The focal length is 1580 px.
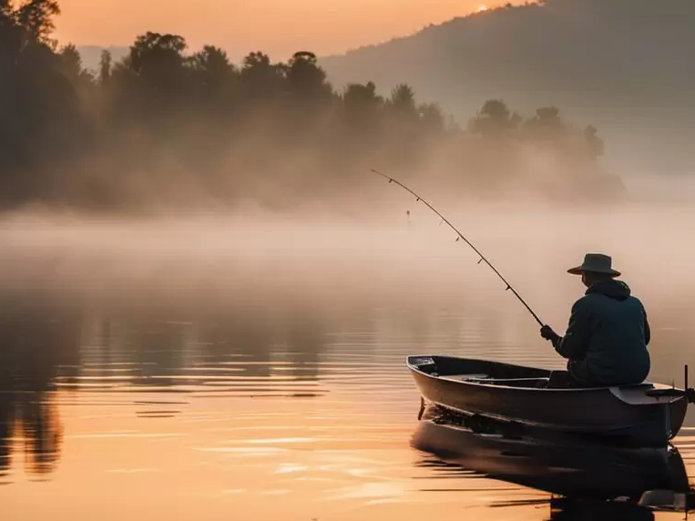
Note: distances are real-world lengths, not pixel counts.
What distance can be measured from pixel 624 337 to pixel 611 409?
104 cm

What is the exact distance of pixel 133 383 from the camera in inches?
1140

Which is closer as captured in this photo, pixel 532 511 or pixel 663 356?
pixel 532 511

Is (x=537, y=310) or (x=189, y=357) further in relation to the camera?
(x=537, y=310)

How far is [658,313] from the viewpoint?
46554mm

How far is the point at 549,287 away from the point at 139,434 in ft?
131

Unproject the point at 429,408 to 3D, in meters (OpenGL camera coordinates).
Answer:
(1.28, -2.31, -24.56)

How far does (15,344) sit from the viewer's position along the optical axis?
3750cm

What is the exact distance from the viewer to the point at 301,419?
23.6m

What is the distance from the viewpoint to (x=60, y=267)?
7966 cm

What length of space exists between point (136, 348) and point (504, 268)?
45.0 meters

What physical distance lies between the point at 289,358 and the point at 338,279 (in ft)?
116

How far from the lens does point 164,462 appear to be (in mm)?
19734

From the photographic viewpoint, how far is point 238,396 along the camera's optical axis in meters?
26.8

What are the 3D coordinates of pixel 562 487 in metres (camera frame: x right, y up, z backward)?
(2.45, -2.59, -17.92)

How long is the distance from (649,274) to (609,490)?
5446 centimetres

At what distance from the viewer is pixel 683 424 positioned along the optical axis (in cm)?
2341

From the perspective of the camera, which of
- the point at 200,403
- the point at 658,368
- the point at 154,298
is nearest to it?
the point at 200,403

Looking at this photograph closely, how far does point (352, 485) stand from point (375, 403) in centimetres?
788

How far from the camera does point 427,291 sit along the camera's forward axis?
197 feet

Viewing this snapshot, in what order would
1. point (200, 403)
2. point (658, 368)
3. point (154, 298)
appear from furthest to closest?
1. point (154, 298)
2. point (658, 368)
3. point (200, 403)

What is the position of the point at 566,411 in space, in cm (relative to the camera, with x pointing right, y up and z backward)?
(284, -196, -2045)

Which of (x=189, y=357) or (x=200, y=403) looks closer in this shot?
(x=200, y=403)
